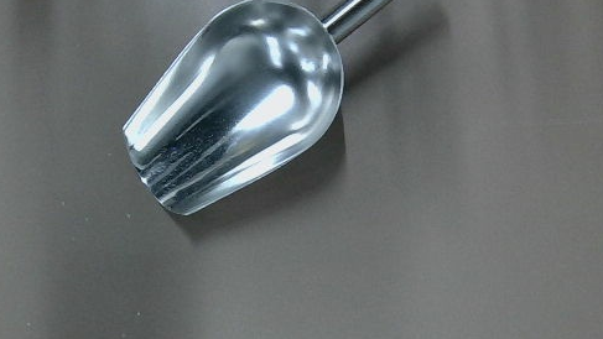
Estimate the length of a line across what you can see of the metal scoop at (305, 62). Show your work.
Physical size ≈ 7.9 cm
Edge pixels: (245, 1), (339, 96)
Size in the image = √((339 - 245)² + (96 - 1)²) = 134 px
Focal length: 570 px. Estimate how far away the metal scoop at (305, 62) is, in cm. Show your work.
Distance from the camera = focal length · physical size / size in the image = 570 · 7.9 / 134 = 33.6 cm
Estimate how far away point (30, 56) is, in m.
0.379
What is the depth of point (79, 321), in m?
0.362
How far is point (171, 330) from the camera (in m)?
0.360
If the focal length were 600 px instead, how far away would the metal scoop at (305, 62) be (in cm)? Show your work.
Distance from the camera = focal length · physical size / size in the image = 600 · 7.9 / 134 = 35.4 cm
